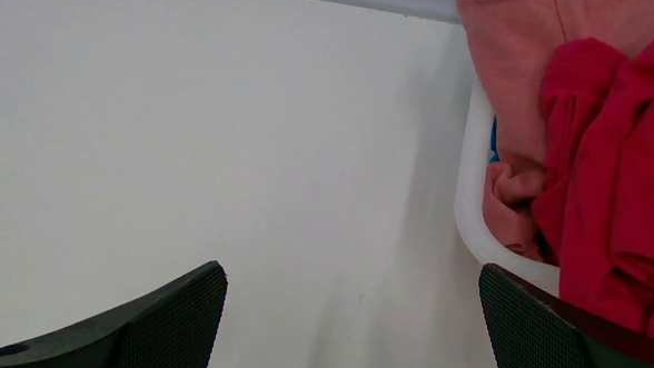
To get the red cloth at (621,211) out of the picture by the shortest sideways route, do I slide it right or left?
right
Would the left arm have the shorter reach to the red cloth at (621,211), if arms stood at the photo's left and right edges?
no
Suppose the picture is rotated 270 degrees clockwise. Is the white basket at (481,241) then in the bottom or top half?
top
